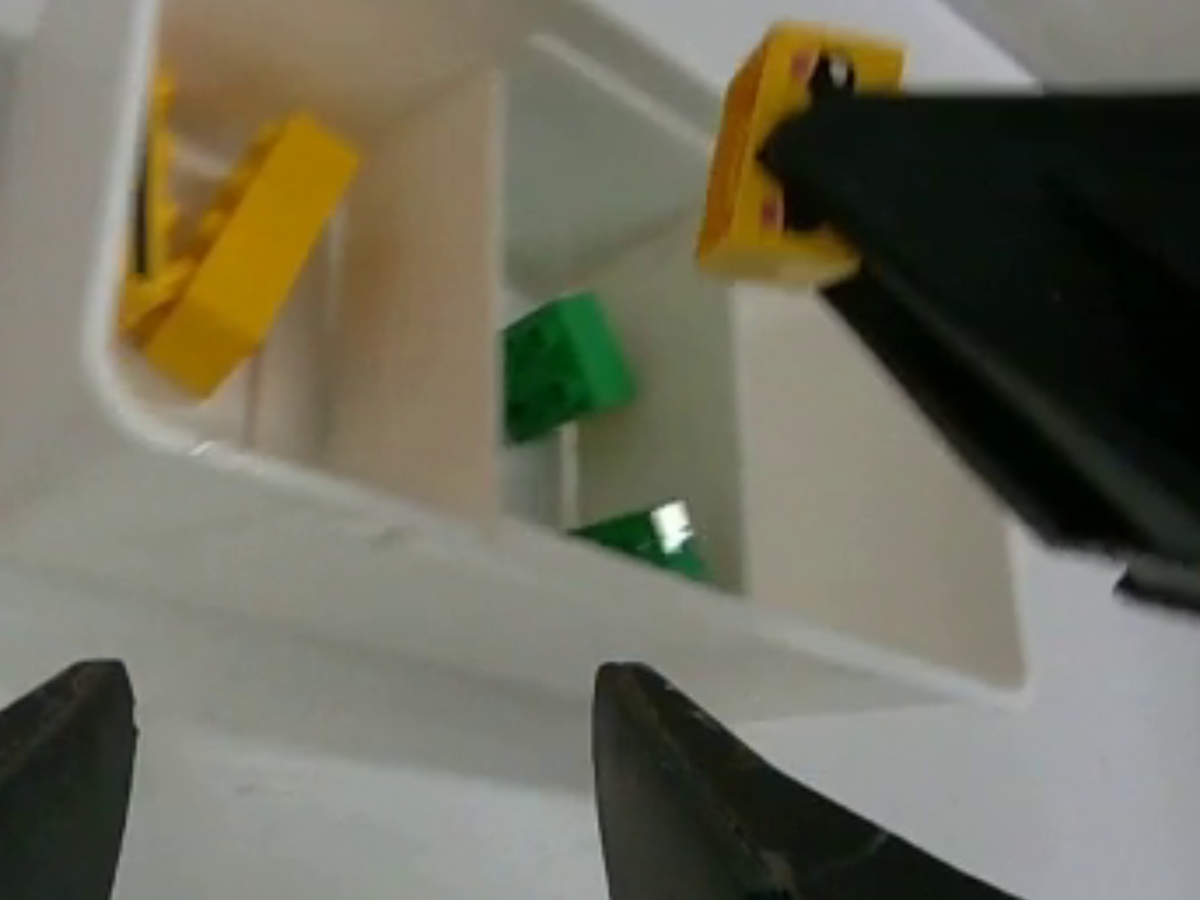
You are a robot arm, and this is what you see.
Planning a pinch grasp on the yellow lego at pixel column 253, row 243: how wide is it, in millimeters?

A grasp on the yellow lego at pixel column 253, row 243 requires a jaw opening of about 25 mm.

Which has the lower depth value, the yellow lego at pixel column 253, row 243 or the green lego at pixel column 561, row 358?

Depth-wise, of the yellow lego at pixel column 253, row 243 and the green lego at pixel column 561, row 358, the nearer is the yellow lego.

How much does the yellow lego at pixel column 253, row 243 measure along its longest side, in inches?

In the real world, the longest dimension of the yellow lego at pixel column 253, row 243 is about 2.8 in.

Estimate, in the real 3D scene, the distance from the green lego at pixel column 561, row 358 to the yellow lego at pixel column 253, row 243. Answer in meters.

The distance separating the green lego at pixel column 561, row 358 and the yellow lego at pixel column 253, row 243 is roughly 0.099 m.

